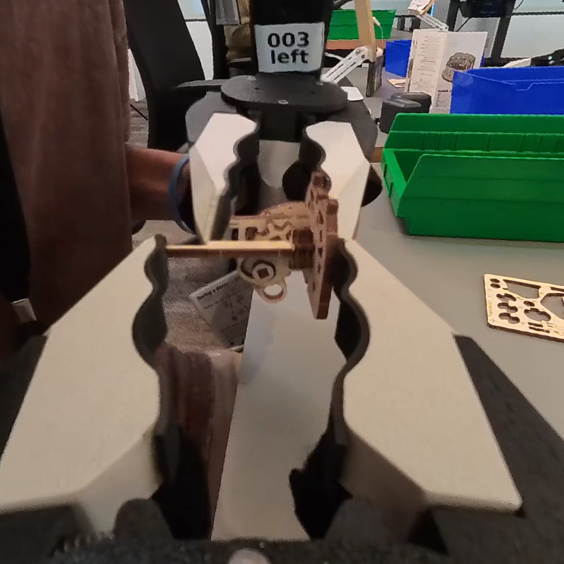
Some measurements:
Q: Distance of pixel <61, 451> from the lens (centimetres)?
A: 6.6 centimetres
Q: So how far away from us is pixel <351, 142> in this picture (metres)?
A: 0.209 metres
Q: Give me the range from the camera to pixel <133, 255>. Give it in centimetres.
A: 11.7 centimetres
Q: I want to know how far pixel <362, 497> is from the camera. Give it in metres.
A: 0.072 metres
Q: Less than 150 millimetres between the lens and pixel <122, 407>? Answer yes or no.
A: yes
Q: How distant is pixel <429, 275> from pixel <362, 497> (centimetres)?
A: 41.3 centimetres
